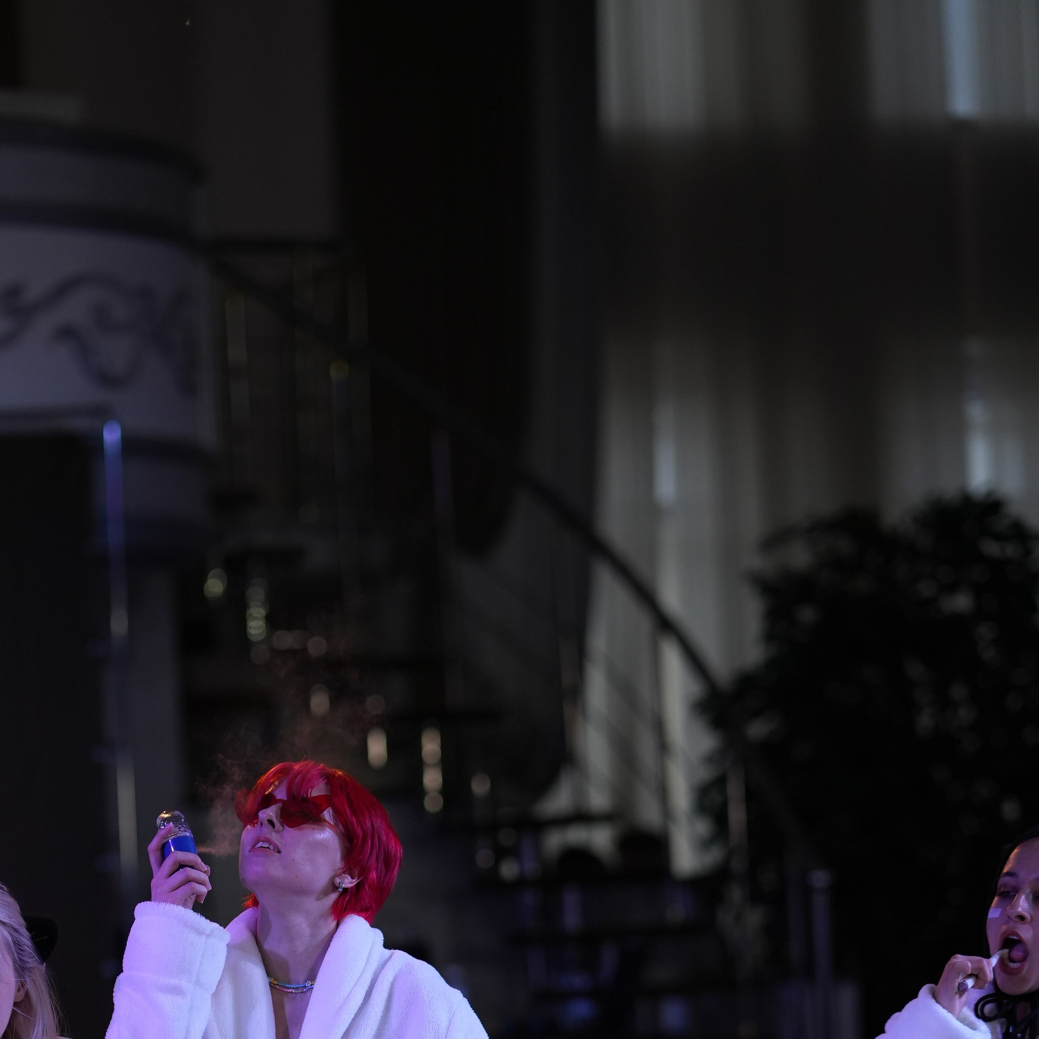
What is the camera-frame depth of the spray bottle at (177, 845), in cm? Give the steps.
Opposite edges: (182, 812), (197, 904)
Real span parallel to the image plane ≈ 12.0 cm
Span in pixels = √((197 - 182)² + (904 - 812)²) = 93 px
Focal length ≈ 4820 px
Distance = focal length · real span / span in pixels = 4820 · 12.0 / 93 = 621.9 cm
